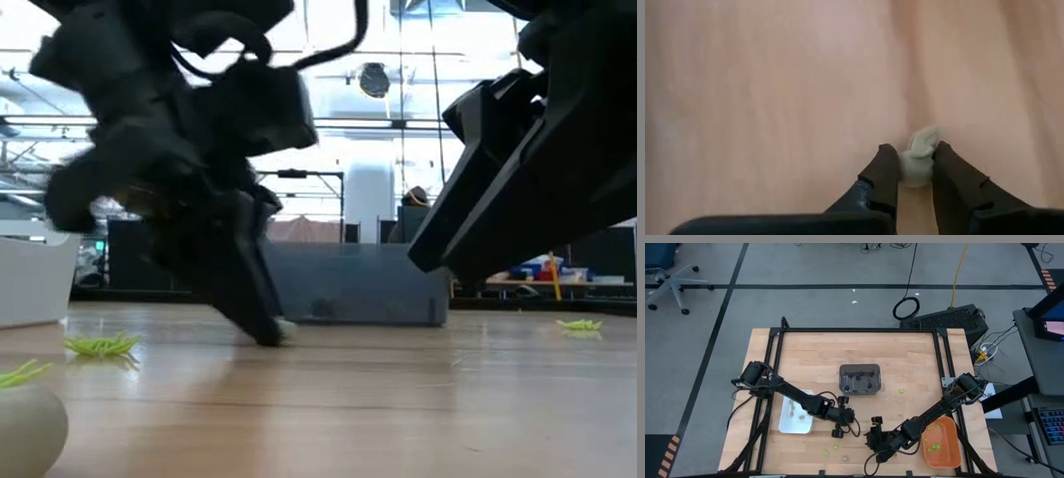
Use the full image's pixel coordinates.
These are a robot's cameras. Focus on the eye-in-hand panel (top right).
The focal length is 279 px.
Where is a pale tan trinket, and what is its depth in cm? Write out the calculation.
Position in the image: (917, 161)
Edges: (911, 186), (923, 128)
Span in the image = sqrt((923 - 911)**2 + (186 - 128)**2) = 59 px
Physical span ~ 2.2 cm
Depth = focal length * physical span / span in the image = 279 * 2.2 / 59 = 10.4 cm
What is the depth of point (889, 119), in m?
0.11
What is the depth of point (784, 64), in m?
0.12
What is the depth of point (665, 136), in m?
0.12
